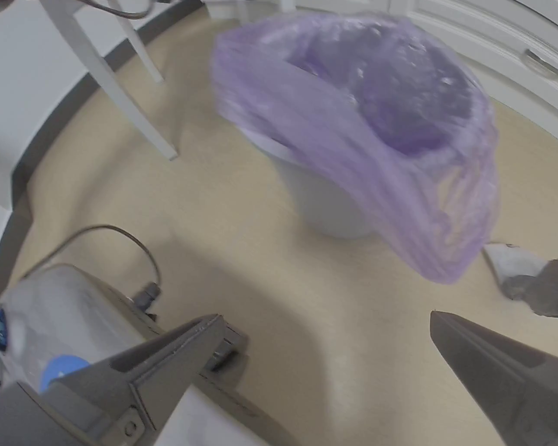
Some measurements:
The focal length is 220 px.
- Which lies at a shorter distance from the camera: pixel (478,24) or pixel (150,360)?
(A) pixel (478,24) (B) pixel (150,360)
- (B)
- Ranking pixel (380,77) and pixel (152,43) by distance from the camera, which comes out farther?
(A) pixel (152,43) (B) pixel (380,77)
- (A)
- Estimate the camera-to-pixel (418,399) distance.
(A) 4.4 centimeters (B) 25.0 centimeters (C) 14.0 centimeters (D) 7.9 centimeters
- (B)
